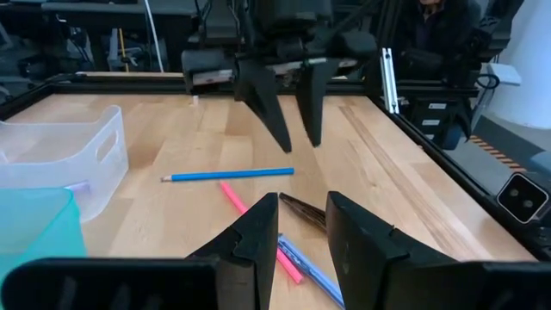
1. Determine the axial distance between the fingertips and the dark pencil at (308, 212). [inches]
6.9
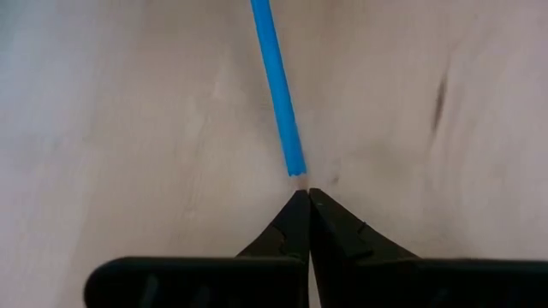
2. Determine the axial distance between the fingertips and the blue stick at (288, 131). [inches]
0.3
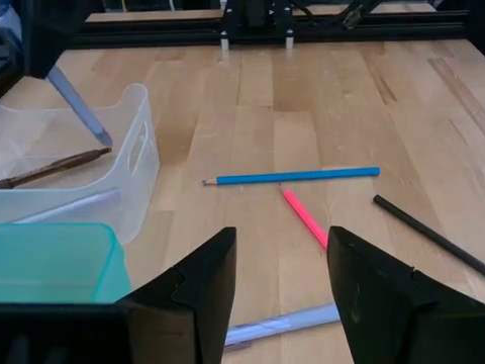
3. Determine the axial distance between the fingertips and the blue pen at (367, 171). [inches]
8.3
